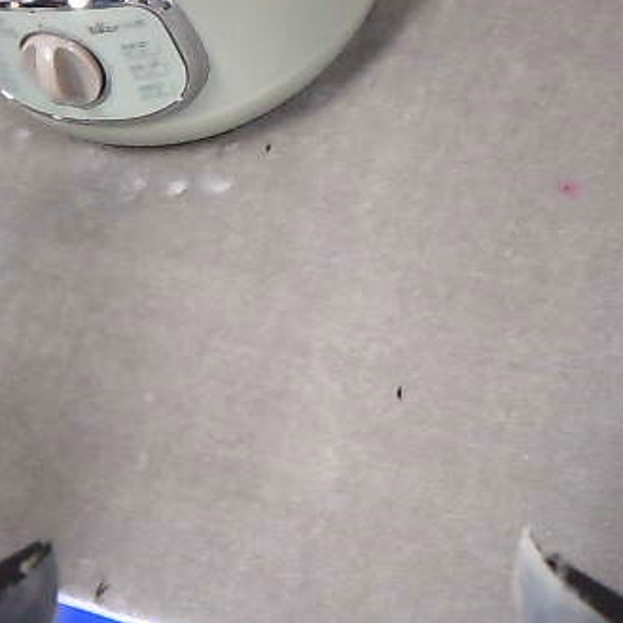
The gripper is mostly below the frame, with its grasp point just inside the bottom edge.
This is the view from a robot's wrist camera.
Question: Relative to my gripper, is the knob on the left or the right?
A. left B. right
Answer: A

Question: How far away does the knob sit from the point where this was shot?
A. 38.8 centimeters B. 20.6 centimeters
Answer: A

Question: Per the end effector's camera, does it need to go up or down to point at the knob?
A. down B. up
Answer: B

